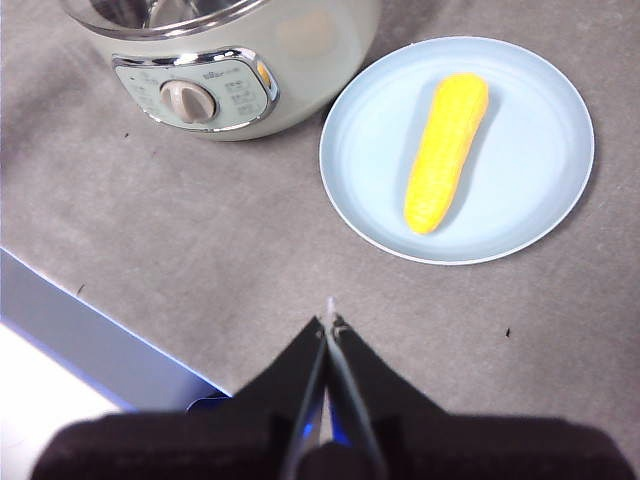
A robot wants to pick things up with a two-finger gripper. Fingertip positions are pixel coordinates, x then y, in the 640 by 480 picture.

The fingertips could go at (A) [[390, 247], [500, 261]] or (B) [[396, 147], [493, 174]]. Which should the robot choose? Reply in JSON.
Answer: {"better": "B", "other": "misses"}

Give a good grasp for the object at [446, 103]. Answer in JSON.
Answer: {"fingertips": [[407, 155], [478, 172]]}

